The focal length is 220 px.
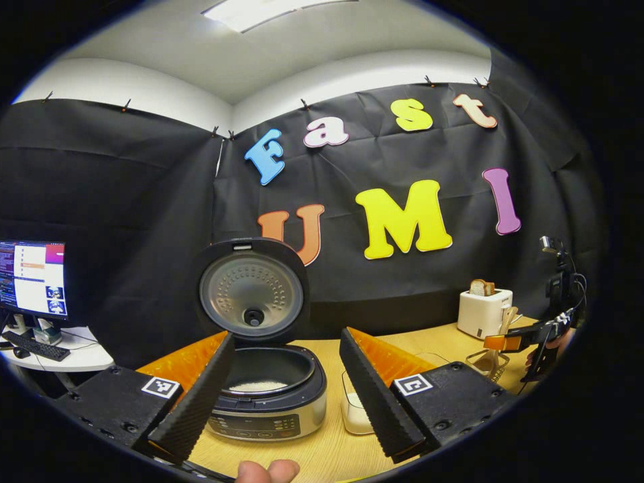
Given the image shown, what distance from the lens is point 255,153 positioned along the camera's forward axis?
1023 mm

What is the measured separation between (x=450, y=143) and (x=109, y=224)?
1448 mm

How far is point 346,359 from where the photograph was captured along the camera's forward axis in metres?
0.126

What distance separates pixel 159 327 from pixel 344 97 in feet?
5.071

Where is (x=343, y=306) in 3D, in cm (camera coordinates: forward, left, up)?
(75.8, -8.4, -27.1)

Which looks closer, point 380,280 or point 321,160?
point 380,280

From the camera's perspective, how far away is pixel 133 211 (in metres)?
0.638

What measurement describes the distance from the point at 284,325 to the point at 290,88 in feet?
6.725

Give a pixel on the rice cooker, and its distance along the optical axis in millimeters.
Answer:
(269, 396), 191 millimeters

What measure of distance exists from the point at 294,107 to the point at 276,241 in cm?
116.0

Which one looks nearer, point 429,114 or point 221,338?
point 221,338

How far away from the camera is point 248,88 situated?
153.9 centimetres

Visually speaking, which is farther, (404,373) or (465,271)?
(465,271)

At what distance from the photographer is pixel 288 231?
0.895 meters

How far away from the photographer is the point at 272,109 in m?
1.463

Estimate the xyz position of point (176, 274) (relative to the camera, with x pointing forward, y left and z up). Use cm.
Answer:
(77.8, 64.4, -17.1)

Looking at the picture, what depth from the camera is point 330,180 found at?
86.2cm

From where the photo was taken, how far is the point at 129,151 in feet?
1.921
